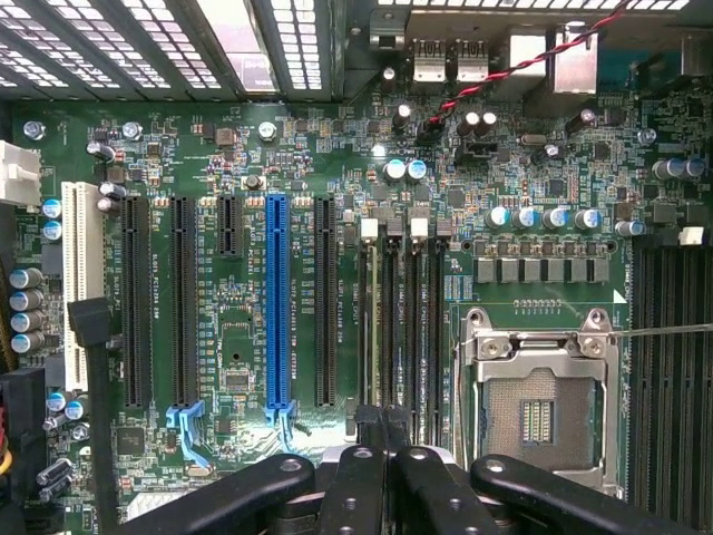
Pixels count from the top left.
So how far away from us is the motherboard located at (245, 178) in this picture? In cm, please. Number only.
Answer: 19.3
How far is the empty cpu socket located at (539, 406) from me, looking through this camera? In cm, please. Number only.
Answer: 19.7
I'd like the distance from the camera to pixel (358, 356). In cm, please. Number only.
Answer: 19.6
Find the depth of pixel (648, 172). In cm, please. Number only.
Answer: 20.0
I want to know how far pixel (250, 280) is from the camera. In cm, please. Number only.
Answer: 19.4
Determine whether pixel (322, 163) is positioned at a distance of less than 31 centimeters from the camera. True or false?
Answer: true
